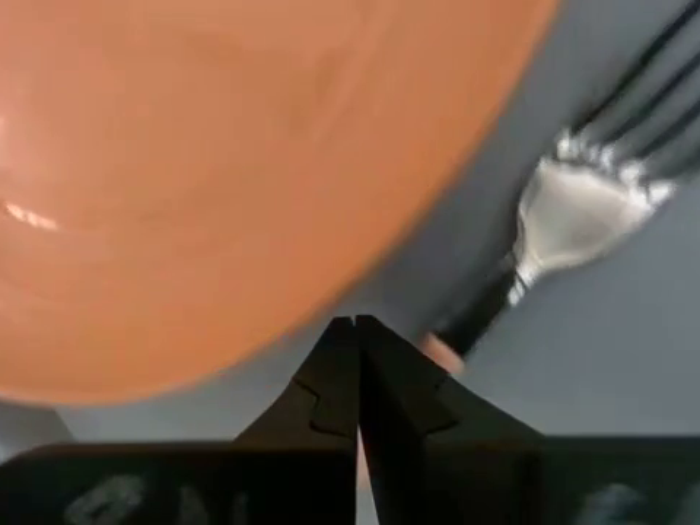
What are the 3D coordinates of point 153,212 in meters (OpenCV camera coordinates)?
(-0.059, -0.015, 0.138)

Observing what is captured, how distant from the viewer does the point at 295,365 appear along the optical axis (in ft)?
0.440

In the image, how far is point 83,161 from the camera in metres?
0.141

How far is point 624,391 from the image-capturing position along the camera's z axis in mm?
103

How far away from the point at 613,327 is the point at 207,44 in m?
0.121

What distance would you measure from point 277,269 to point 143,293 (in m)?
0.045

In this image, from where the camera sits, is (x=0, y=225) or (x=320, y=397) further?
(x=0, y=225)

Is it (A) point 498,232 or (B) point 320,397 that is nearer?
(B) point 320,397

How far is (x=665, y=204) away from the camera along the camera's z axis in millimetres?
97

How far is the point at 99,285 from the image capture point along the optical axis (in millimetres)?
141

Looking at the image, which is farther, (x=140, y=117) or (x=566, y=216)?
(x=140, y=117)

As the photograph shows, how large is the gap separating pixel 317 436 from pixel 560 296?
7.0 cm

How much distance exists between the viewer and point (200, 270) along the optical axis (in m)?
0.135

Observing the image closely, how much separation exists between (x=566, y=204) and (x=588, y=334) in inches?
1.11

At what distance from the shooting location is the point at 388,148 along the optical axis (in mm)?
115

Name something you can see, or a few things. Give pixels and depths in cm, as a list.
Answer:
- silver-tined fork (604,153): 10.1 cm

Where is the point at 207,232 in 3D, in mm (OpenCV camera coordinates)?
(-42, -9, 135)

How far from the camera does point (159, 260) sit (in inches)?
5.47
